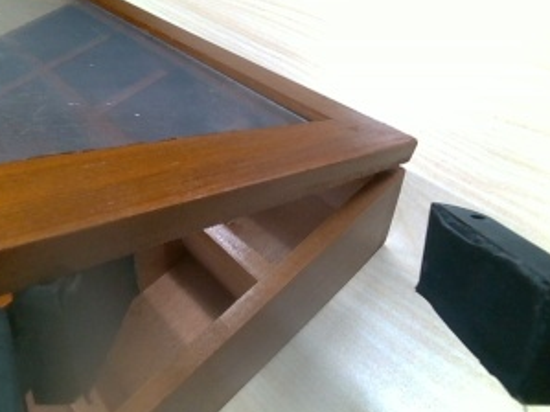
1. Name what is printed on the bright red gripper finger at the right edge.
The gripper finger at the right edge is black rather than bright red, and no print can be seen on it.
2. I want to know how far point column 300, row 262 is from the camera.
Approx. 0.135m
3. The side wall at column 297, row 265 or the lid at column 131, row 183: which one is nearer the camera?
The lid
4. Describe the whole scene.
A brown wooden box with a clear panel in its lid sits on a pale, wood-grained surface. The lid is slightly open, showing dividers and compartments inside. A black gripper finger is visible at the right, and another dark shape is at the lower left.
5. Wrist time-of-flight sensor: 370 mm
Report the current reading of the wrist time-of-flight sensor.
The wrist time-of-flight sensor reads 370 mm.
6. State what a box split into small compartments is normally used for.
It is normally used to store small items and keep them sorted.
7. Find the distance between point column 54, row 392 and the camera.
Approx. 0.065m
